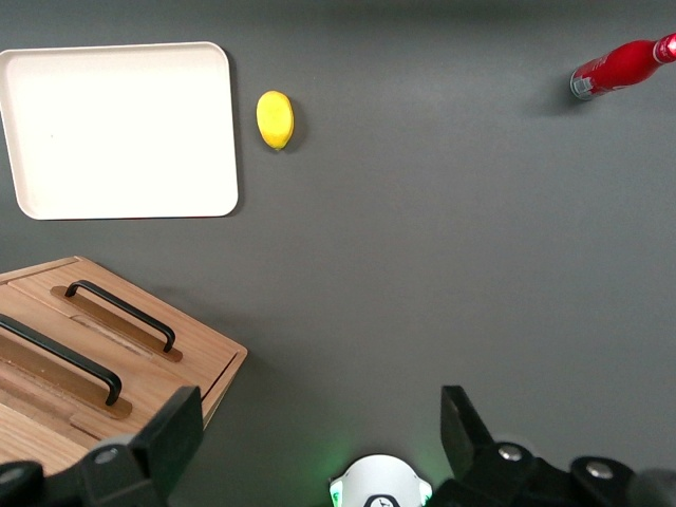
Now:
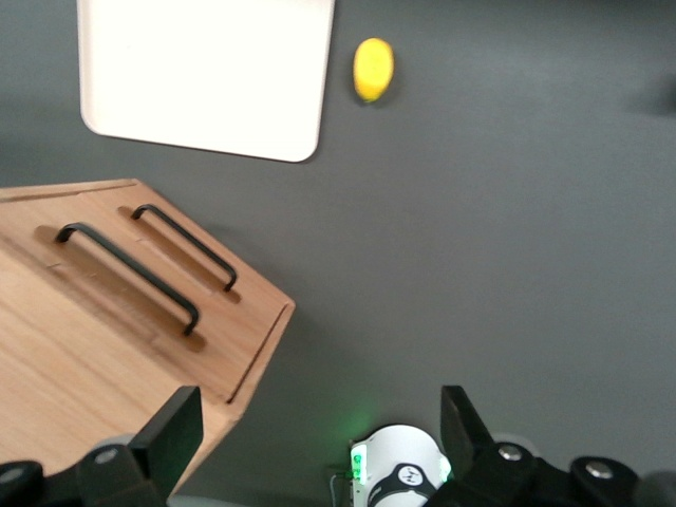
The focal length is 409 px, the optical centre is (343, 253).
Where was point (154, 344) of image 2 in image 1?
[72, 420]
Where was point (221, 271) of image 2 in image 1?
[159, 333]
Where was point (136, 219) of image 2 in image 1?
[71, 296]
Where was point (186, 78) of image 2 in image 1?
[109, 156]
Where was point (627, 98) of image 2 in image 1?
[522, 105]
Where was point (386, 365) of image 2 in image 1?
[348, 397]
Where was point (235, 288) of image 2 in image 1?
[175, 347]
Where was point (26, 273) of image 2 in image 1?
out of view
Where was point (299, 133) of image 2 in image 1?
[220, 188]
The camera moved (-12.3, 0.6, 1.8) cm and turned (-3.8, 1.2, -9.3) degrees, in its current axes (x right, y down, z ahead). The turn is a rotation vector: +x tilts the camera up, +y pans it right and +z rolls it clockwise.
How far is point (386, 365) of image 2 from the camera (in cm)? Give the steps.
In image 1: (348, 397)
Lens distortion: small
Corrected for the turn = (348, 397) rotated by (3.8, -1.2, 9.3) degrees = (319, 366)
Shift in x = 319 − 386 = -67 px
Pixels from centre = 319 − 343 = -24 px
Depth = (focal length × move right − pixels from centre × move ahead) / shift = (409 × (-12.3) − (-24) × 1.8) / (-67) = (-5030.7 − (-43.2)) / (-67) = -4987.5 / (-67) = 74.4 cm
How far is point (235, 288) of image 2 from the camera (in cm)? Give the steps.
In image 1: (175, 347)
Lens distortion: small
Corrected for the turn = (175, 347) rotated by (3.8, -1.2, 9.3) degrees = (156, 291)
Shift in x = 156 − 235 = -79 px
Pixels from centre = 156 − 343 = -187 px
Depth = (focal length × move right − pixels from centre × move ahead) / shift = (409 × (-12.3) − (-187) × 1.8) / (-79) = (-5030.7 − (-336.6)) / (-79) = -4694.1 / (-79) = 59.4 cm
